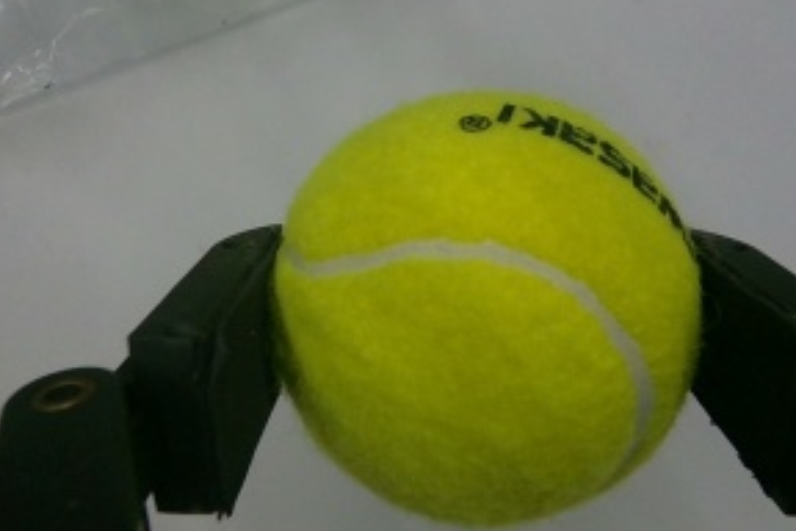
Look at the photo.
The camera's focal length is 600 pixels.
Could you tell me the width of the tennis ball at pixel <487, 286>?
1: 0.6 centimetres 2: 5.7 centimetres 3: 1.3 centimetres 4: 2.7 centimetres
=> 2: 5.7 centimetres
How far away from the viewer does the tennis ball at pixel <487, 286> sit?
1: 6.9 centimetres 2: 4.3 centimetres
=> 1: 6.9 centimetres
